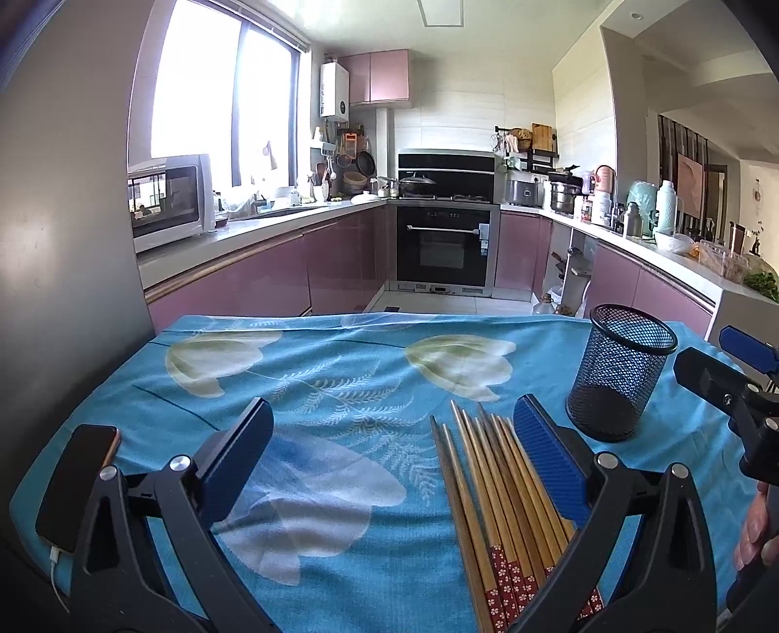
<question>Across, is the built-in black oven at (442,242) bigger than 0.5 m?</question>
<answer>yes</answer>
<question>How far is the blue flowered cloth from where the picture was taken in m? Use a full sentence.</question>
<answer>In this image, the depth of the blue flowered cloth is roughly 0.148 m.</answer>
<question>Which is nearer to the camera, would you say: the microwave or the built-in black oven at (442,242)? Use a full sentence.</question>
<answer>For the microwave versus the built-in black oven at (442,242), closer to the camera is the microwave.</answer>
